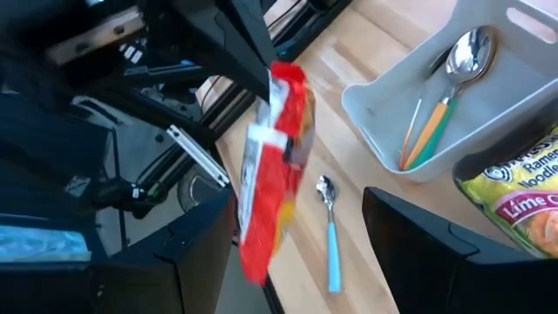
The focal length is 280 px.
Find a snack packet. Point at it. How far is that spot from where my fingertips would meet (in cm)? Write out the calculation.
Where the fingertips would meet: at (303, 202), depth ≈ 10.9 cm
Snack packet: at (280, 134), depth ≈ 13.4 cm
Ahead = object depth − fingertip depth = 13.4 − 10.9 = 2.5 cm
Right of the fingertips ≈ -0.9 cm
Down from the fingertips ≈ -2.8 cm
Straight-line distance = √(ahead² + right² + down²) = √(2.5² + (-0.9)² + (-2.8)²) = 3.9 cm
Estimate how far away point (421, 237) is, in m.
0.070
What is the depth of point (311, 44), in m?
0.534
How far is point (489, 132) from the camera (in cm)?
25.8
